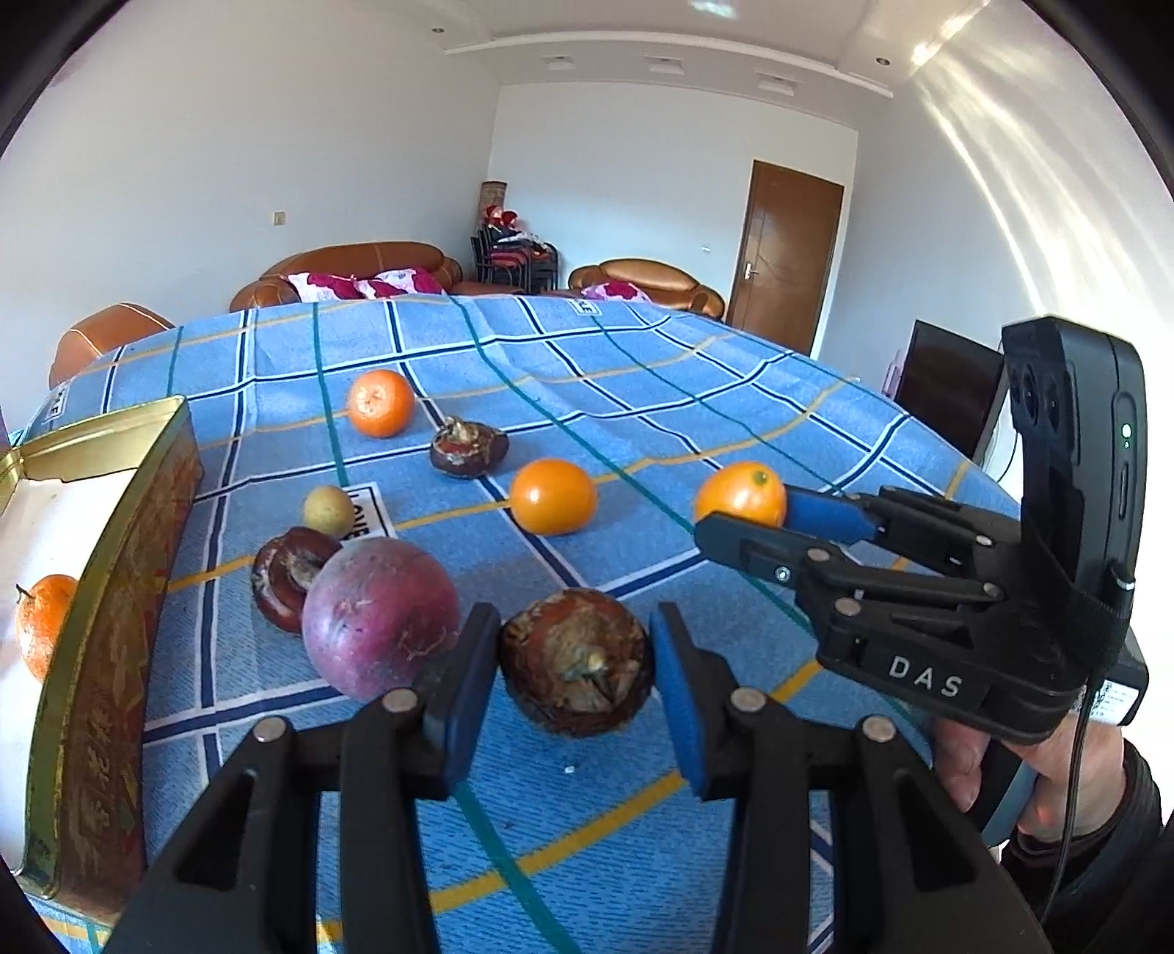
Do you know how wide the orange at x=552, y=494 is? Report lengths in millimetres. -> 40
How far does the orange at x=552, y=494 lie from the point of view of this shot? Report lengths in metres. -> 0.199
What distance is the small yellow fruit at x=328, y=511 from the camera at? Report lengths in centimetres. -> 18.1
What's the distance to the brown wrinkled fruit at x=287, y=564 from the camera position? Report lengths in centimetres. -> 13.6
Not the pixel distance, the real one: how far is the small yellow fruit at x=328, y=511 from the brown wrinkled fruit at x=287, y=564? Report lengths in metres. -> 0.049
